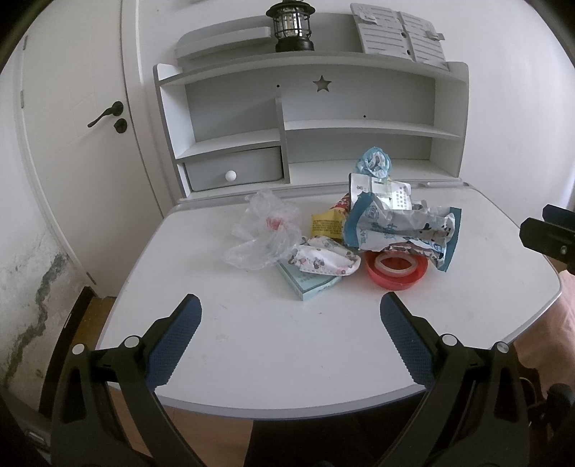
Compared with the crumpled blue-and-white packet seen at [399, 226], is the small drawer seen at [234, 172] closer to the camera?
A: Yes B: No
B: No
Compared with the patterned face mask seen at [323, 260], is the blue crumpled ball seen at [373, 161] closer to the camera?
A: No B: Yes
A: No
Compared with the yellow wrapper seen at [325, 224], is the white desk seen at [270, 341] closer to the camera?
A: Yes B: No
A: Yes
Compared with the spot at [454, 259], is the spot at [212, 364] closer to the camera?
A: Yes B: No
A: Yes
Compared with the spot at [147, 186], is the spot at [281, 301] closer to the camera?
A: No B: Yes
B: Yes
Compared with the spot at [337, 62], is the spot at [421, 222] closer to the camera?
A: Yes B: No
A: Yes
